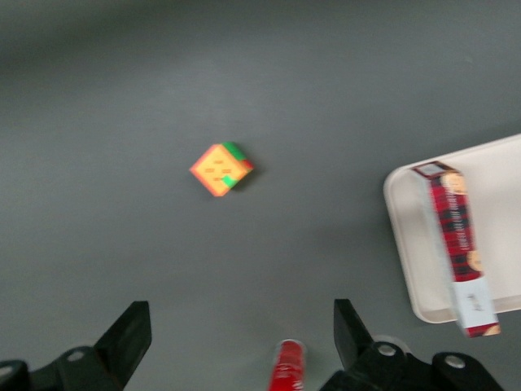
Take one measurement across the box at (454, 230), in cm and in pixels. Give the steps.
Real span ≈ 24.5 cm
Endpoints: (434, 161), (485, 335)
Span in the image = sqrt((485 - 434)^2 + (335 - 161)^2) = 181 px
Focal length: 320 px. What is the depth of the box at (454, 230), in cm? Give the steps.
Distance = focal length * real span / span in the image = 320 * 24.5 / 181 = 43.3 cm
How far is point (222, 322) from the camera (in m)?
0.58
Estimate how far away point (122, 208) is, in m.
0.55
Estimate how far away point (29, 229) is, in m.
0.59
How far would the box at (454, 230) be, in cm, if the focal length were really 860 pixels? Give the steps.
Distance = focal length * real span / span in the image = 860 * 24.5 / 181 = 116.4 cm
